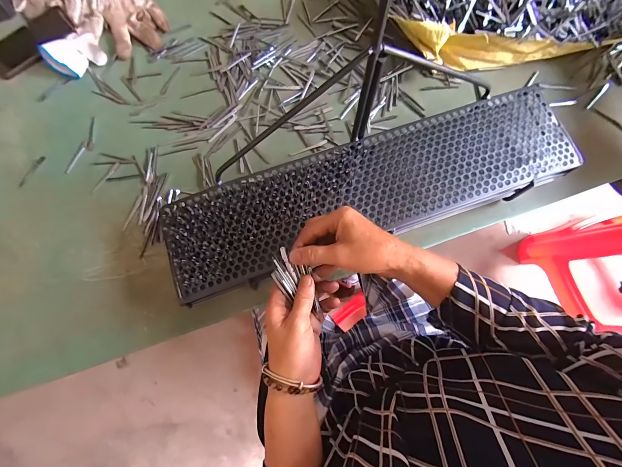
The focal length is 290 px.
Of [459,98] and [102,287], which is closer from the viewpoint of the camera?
[102,287]

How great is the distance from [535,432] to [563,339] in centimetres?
12.7

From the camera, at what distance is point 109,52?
560 mm

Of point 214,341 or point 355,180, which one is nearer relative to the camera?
point 355,180

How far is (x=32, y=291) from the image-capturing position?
461mm

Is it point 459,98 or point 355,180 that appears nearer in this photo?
point 355,180

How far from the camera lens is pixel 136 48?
56.2 centimetres

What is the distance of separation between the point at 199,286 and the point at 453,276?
0.310 m

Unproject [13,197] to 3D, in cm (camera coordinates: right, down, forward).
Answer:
(-49.4, -5.9, 48.8)

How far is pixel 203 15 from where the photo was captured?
0.576 m

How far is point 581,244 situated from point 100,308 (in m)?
1.190

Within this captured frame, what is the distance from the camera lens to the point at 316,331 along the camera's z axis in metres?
0.349

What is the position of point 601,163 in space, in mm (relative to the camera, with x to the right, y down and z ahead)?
(518, -126, 524)

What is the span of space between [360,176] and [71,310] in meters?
0.485

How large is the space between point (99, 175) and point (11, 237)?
0.166m

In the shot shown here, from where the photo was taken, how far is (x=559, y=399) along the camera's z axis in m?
0.217

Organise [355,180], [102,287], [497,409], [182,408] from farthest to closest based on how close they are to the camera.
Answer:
[182,408]
[102,287]
[355,180]
[497,409]

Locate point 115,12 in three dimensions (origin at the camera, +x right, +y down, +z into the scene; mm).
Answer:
(-381, -430, 571)

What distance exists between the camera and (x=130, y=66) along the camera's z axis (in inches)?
21.92

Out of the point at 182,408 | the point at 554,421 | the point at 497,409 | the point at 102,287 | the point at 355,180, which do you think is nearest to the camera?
the point at 554,421

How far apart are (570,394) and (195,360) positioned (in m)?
1.060

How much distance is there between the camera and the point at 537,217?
1.161 m

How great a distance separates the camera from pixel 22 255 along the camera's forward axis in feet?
1.547
